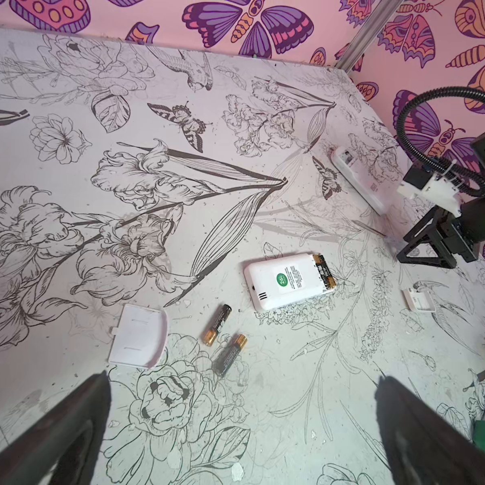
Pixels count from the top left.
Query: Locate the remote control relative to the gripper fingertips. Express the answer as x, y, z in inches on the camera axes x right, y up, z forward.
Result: (1.9, 0.1, 9.1)
